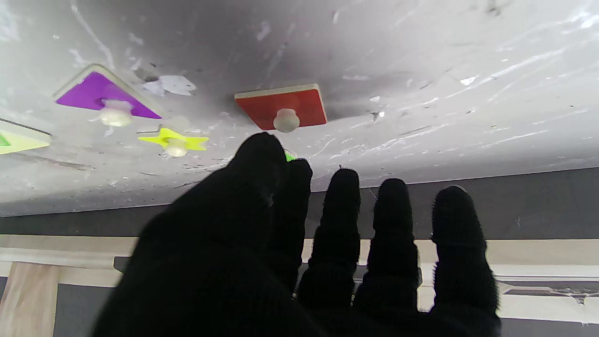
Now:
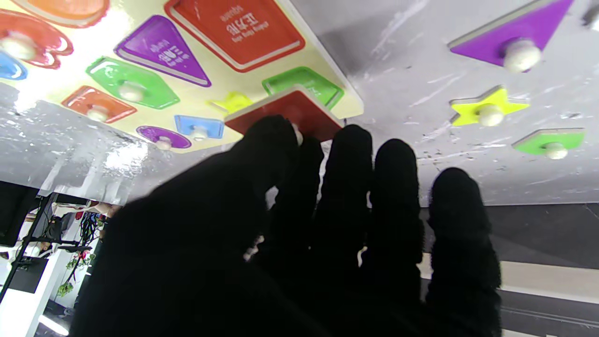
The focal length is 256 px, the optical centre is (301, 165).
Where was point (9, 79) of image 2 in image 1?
out of view
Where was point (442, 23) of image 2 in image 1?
[18, 80]
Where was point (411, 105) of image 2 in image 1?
[104, 135]
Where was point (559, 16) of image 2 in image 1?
[117, 84]
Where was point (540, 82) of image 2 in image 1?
[193, 122]
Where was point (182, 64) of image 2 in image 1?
out of view
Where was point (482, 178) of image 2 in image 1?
hidden
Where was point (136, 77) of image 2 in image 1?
out of view
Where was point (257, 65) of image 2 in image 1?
out of view
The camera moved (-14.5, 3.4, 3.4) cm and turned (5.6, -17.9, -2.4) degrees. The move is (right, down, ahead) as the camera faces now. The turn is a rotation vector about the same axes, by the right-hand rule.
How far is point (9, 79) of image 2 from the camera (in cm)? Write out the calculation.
Match in image 1: out of view, so can't triangulate
Depth ≈ 17.7 cm
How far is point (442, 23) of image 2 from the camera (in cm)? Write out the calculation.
Match in image 1: (18, 80)
Lens distortion: too large to triangulate
Depth ≈ 11.2 cm
